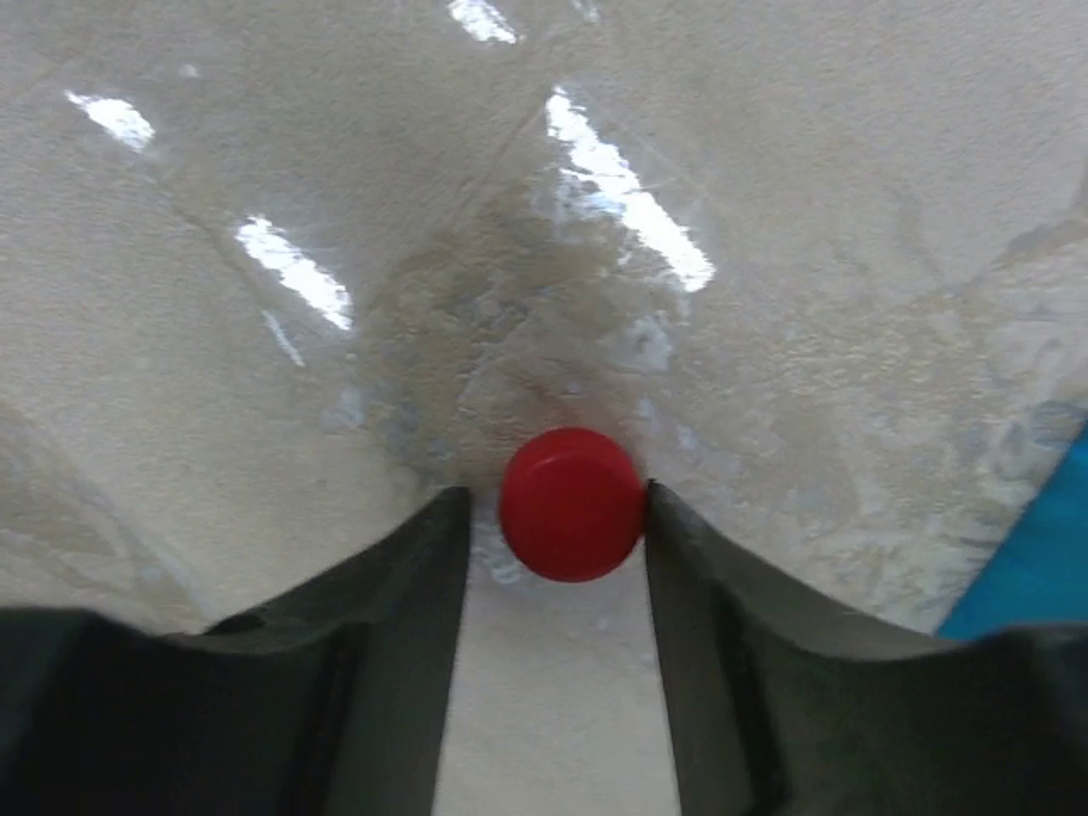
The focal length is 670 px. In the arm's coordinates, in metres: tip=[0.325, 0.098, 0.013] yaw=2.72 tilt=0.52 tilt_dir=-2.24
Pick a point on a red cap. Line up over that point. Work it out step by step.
Red cap: at (572, 485)
Where the gripper would land: (551, 498)
Gap right in the picture ≈ 0.003 m
Gap up in the picture ≈ 0.008 m
Picture right, in the arm's axes = (cos(yaw), sin(yaw)) = (cos(2.72), sin(2.72)) = (-0.912, 0.409)
Picture up, in the arm's axes = (-sin(yaw), cos(yaw)) = (-0.409, -0.912)
Move = gap right * picture right + gap up * picture up = 0.003 * (-0.912, 0.409) + 0.008 * (-0.409, -0.912) = (-0.006, -0.006) m
Target = tip + move = (0.325, 0.098) + (-0.006, -0.006) = (0.319, 0.092) m
Distance to move = sqrt((-0.006)^2 + (-0.006)^2) = 0.008 m
Lined up before the move (within 0.02 m)? 0.008 < 0.02, so yes
